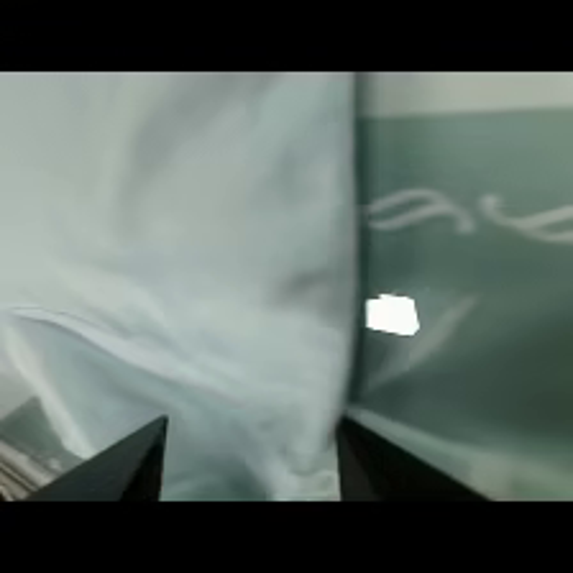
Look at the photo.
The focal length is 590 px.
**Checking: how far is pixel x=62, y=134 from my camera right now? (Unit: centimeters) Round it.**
Approx. 18 centimeters.

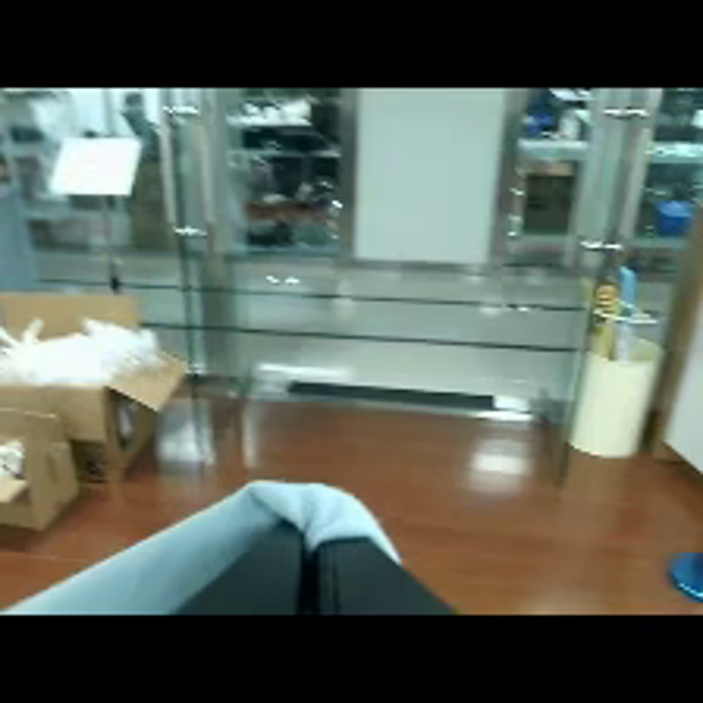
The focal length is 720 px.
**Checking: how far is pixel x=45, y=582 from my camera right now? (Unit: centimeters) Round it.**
Approx. 103 centimeters.

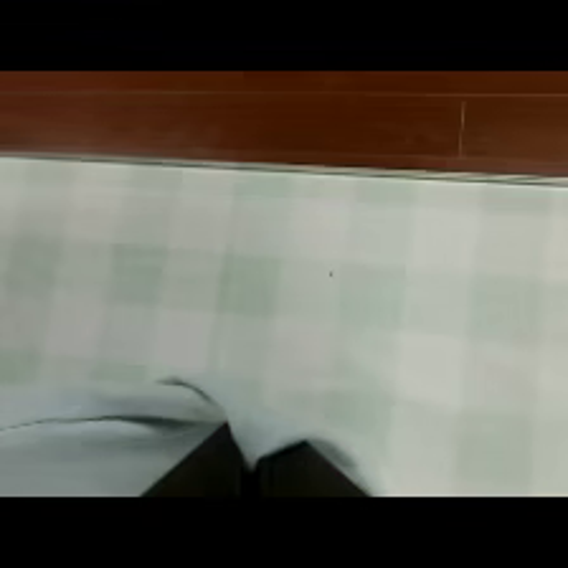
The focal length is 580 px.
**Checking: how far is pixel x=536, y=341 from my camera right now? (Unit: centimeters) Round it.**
Approx. 34 centimeters.

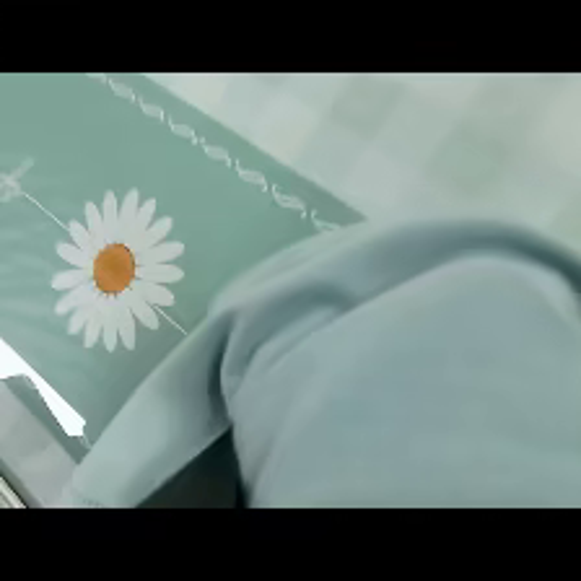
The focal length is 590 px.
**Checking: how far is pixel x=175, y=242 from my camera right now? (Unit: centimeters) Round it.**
Approx. 42 centimeters.

